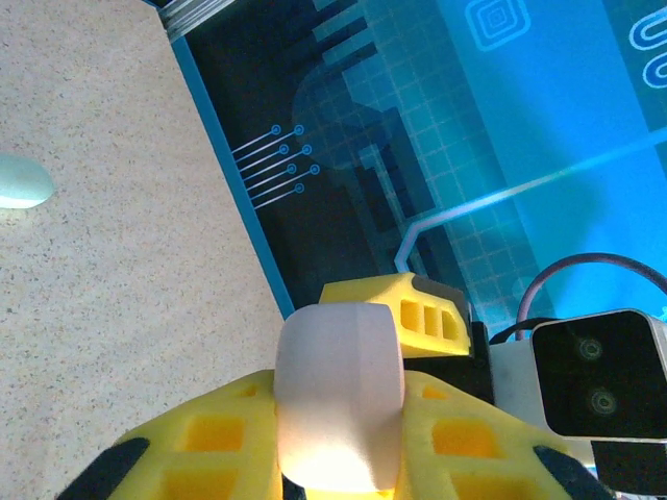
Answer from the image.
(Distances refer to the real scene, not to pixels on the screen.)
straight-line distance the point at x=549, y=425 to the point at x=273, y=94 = 67.0 centimetres.
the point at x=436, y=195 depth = 64.4 centimetres.
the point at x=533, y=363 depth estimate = 16.0 centimetres.
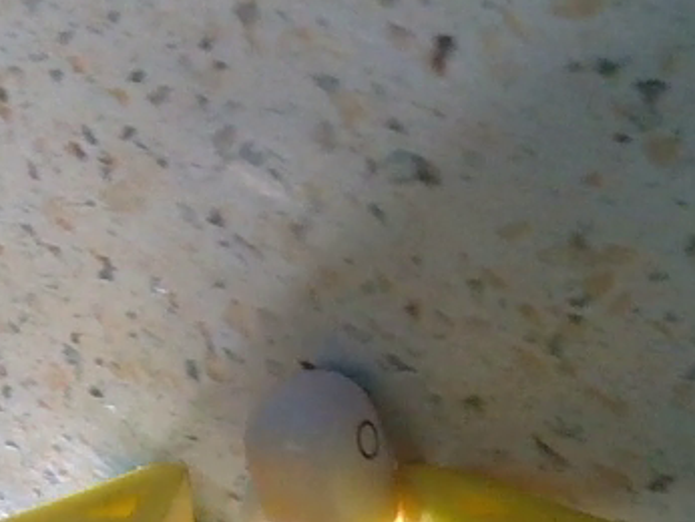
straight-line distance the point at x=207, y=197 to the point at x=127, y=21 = 2.1 centimetres.
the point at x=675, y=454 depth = 8.0 centimetres.
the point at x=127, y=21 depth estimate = 8.2 centimetres.
